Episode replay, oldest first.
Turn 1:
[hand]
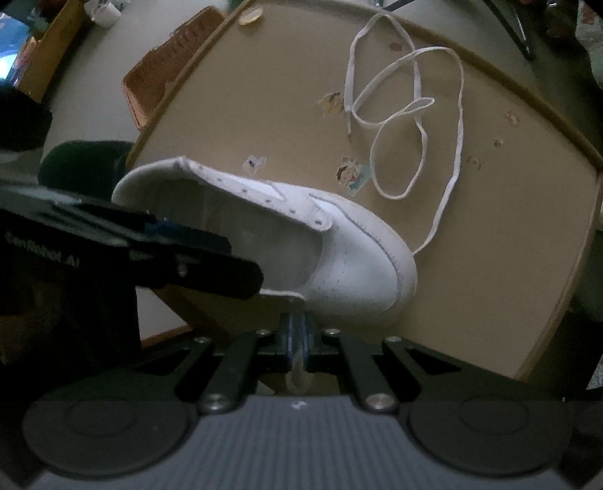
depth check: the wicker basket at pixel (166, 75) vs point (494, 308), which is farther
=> the wicker basket at pixel (166, 75)
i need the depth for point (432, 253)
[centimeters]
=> 21.0 cm
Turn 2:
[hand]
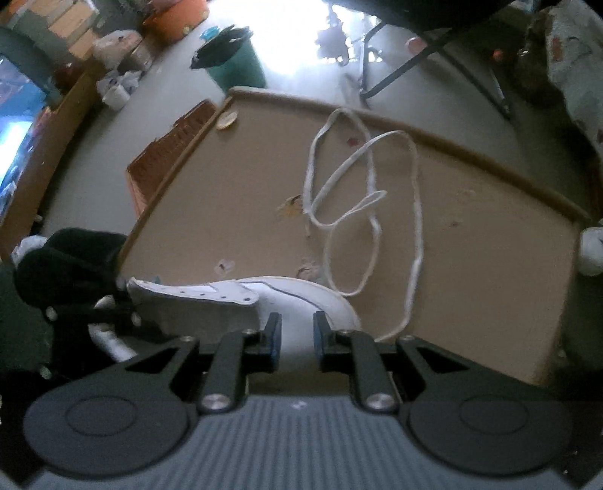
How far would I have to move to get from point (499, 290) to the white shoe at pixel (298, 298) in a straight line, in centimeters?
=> 17.9 cm
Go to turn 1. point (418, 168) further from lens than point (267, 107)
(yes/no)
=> no
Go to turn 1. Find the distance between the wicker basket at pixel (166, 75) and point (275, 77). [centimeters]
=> 78.0 cm
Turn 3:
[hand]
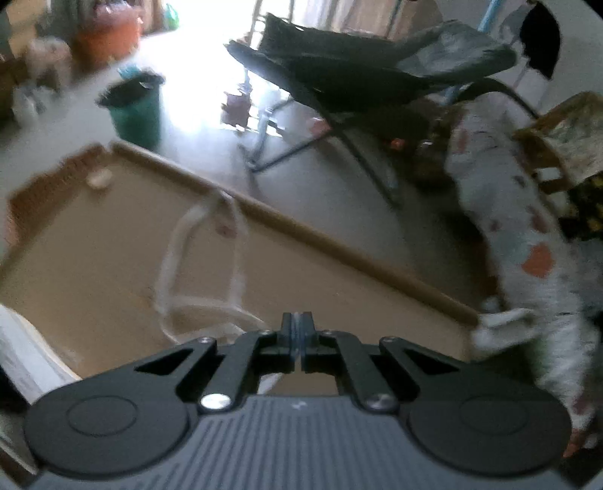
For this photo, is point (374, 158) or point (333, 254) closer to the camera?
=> point (333, 254)
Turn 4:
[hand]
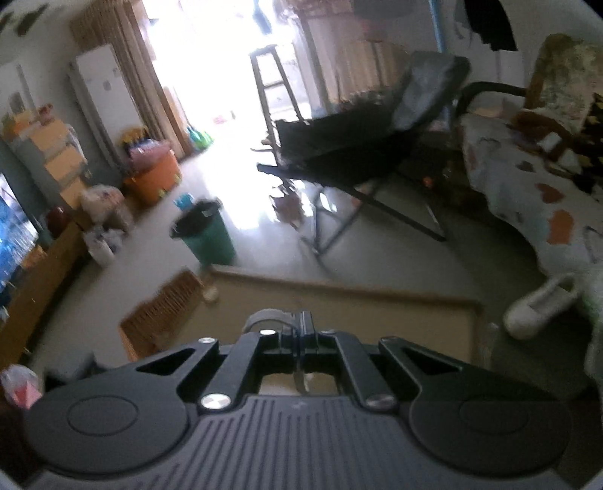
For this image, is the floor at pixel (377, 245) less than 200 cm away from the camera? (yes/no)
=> yes
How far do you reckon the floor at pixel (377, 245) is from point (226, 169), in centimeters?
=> 169.3 cm
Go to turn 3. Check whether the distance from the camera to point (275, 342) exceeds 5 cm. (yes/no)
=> yes
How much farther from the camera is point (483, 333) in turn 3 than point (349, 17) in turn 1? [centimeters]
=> 20.6 cm
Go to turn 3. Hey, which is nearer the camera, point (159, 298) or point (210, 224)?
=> point (159, 298)
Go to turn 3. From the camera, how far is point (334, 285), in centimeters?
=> 24.7 cm
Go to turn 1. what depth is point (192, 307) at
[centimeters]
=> 25.5 cm
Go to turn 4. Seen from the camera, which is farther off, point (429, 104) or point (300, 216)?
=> point (300, 216)
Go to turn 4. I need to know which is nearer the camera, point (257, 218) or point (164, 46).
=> point (257, 218)
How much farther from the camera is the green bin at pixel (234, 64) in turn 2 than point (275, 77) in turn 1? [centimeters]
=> 62.6 cm
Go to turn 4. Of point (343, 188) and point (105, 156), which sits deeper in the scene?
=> point (105, 156)
